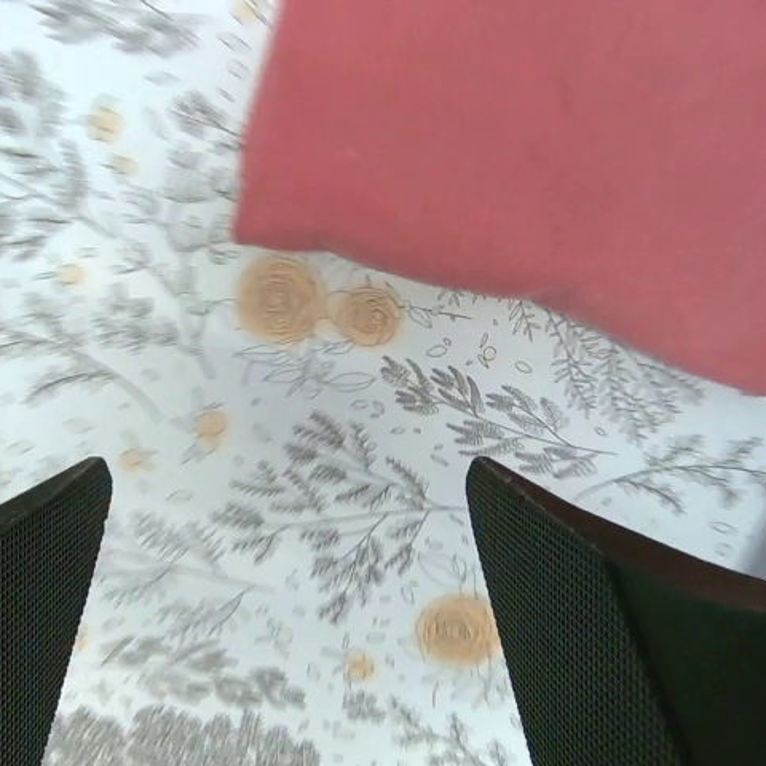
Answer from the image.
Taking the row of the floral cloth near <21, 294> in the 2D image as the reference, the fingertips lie below it.
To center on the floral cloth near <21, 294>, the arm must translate left.
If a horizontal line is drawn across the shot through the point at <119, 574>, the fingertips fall above it.
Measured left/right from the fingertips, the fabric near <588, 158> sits 13 cm to the right.
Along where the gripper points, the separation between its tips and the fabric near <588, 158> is 16 cm.
